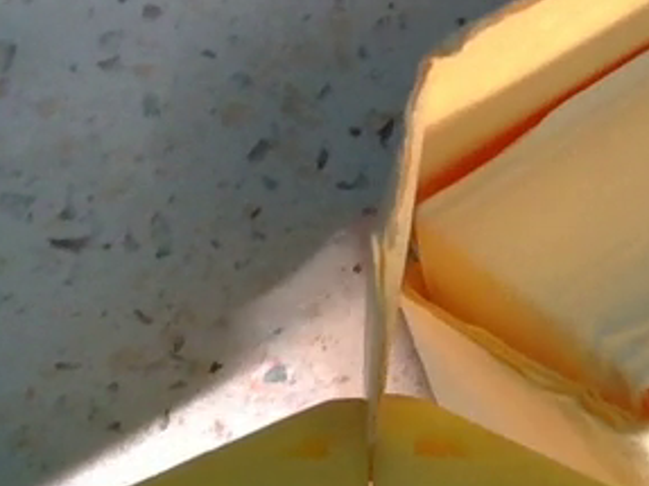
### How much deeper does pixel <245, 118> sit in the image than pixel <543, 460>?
Approx. 22 mm

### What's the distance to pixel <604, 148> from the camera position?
Approx. 96 mm

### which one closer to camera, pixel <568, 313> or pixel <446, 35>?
Pixel <568, 313>

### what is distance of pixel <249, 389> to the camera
Approx. 109 mm

